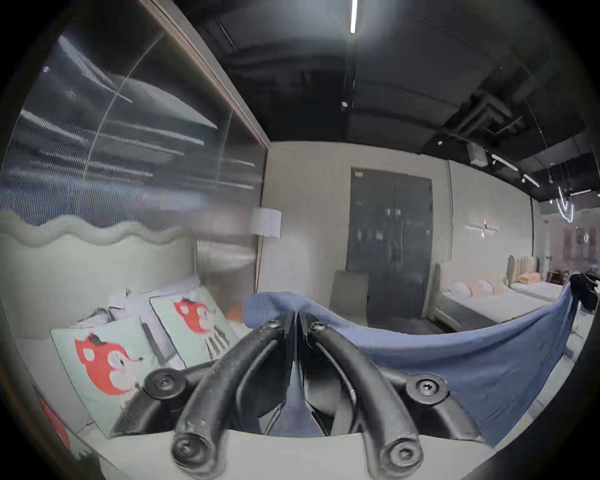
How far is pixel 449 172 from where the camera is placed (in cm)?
230.8

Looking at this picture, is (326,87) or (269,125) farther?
(269,125)

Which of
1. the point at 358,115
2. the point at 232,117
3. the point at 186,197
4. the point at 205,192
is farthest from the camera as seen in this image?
the point at 358,115

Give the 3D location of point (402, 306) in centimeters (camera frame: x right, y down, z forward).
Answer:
(166.1, 108.8, 245.8)

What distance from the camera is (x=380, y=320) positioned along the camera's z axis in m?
2.485

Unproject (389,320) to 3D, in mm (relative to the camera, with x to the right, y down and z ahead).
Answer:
(1435, 1316, 2458)

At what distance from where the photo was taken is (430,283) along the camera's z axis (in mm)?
2375

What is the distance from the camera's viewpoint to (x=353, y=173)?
2579mm

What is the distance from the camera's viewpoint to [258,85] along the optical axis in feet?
7.049

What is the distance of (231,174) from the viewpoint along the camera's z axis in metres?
1.815

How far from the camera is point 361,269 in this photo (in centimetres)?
255.6

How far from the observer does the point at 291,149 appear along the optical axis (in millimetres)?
2722

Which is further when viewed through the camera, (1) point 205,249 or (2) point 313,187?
(2) point 313,187

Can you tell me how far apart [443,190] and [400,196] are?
2.998ft

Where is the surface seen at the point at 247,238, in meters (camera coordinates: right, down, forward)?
(-0.722, -0.013, 2.347)

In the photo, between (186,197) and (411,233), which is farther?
(411,233)

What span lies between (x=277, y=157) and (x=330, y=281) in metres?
2.169

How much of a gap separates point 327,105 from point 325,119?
275mm

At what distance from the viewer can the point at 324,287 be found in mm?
2575

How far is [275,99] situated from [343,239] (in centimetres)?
263.0

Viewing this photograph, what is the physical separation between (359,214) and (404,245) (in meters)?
0.874

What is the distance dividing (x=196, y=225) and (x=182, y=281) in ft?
1.679

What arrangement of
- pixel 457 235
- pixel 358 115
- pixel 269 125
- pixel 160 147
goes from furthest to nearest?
1. pixel 269 125
2. pixel 457 235
3. pixel 358 115
4. pixel 160 147
